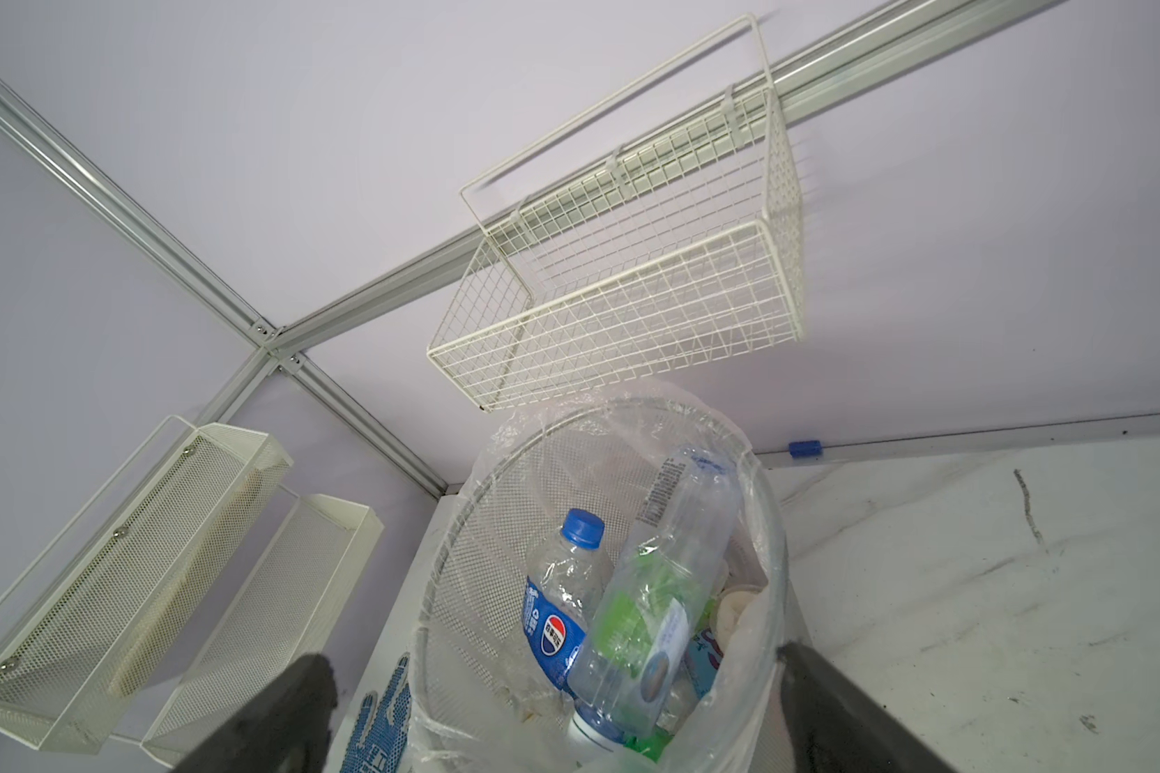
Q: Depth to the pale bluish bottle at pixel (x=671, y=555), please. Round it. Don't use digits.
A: Thirteen inches.
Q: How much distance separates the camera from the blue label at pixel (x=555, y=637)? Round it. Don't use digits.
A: Fourteen inches.
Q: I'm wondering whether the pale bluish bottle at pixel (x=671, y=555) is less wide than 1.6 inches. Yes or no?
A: No.
